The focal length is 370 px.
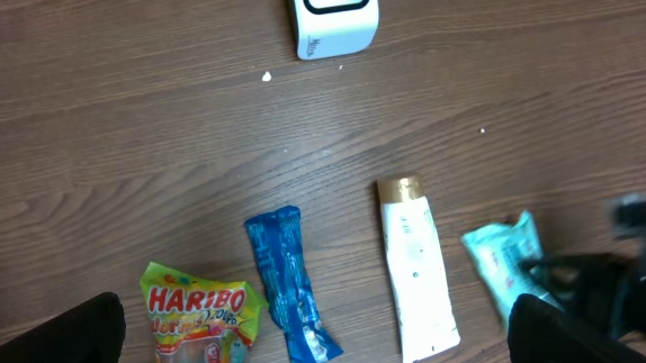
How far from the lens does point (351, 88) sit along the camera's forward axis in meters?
0.44

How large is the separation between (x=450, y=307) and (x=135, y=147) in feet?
1.31

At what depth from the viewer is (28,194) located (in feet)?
1.22

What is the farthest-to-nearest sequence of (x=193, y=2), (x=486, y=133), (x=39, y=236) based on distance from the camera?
(x=486, y=133) > (x=193, y=2) > (x=39, y=236)

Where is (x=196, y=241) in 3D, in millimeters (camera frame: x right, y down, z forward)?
(-140, 66, 398)

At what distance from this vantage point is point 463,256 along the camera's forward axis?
0.45 metres

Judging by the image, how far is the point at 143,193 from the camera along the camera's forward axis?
392 mm

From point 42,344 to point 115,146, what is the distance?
376mm

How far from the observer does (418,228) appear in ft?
1.30

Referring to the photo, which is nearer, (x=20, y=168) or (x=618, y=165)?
(x=20, y=168)

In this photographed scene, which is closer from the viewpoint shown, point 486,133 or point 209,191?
point 209,191

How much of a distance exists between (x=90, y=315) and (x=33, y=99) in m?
0.42

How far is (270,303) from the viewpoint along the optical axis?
1.246ft

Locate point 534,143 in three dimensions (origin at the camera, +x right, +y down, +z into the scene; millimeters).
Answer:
(271, -49, 477)

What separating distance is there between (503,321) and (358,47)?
0.38 meters

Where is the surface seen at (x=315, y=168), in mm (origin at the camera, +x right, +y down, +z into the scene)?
(-9, -16, 426)

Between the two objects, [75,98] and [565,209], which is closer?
[75,98]

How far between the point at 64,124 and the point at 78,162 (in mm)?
44

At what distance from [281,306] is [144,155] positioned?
221 millimetres

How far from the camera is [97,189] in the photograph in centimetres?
38.5

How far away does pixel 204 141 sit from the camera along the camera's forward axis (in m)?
0.41

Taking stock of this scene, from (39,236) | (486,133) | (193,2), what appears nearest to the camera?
(39,236)

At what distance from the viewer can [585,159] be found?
1.599 feet
